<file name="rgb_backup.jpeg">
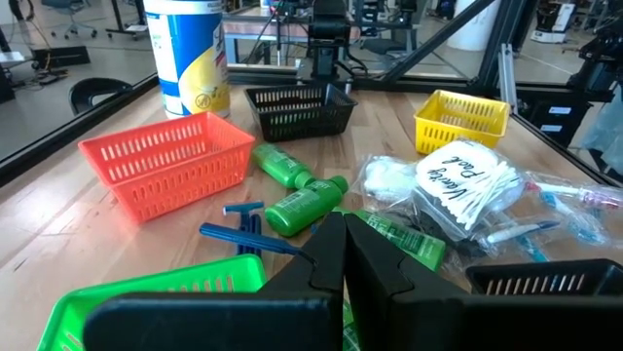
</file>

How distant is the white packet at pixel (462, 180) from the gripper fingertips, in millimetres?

around 237 mm

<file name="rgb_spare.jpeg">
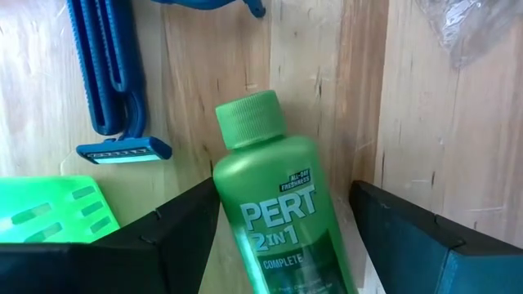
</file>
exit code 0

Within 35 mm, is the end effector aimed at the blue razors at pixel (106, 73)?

no

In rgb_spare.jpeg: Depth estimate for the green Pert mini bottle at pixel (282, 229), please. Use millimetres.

around 85 mm

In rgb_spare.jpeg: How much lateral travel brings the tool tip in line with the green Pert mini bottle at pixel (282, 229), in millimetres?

4 mm left

